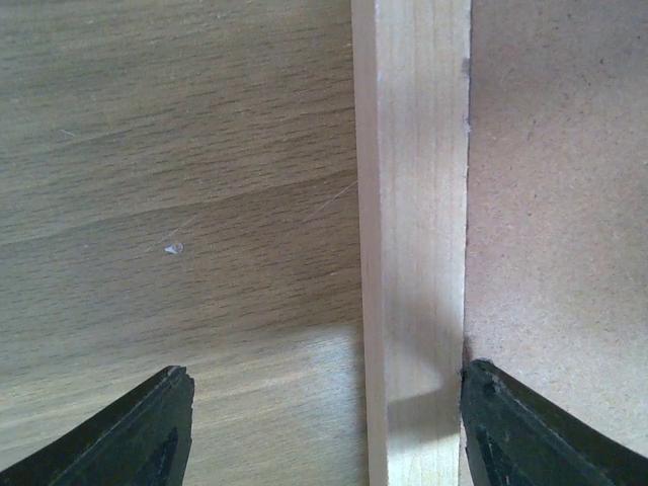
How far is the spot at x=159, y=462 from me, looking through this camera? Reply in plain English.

The spot at x=159, y=462 is at a depth of 81 millimetres.

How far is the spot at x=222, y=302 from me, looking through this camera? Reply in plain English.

The spot at x=222, y=302 is at a depth of 107 millimetres.

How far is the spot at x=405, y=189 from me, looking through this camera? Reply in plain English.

The spot at x=405, y=189 is at a depth of 79 millimetres.

